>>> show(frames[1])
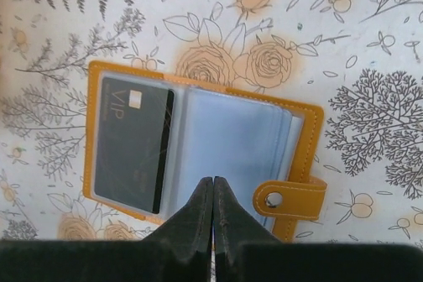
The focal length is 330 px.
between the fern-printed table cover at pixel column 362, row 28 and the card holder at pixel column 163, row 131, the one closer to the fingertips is the card holder.
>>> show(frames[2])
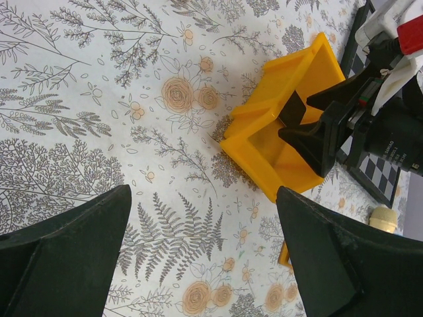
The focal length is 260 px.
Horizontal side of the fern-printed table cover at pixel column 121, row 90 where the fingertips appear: right
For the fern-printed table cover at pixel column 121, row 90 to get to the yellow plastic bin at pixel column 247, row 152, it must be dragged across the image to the right.
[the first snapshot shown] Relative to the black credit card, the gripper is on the right.
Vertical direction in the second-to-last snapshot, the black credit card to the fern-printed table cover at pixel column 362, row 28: up.
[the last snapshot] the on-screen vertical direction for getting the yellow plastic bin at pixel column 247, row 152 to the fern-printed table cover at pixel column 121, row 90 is up
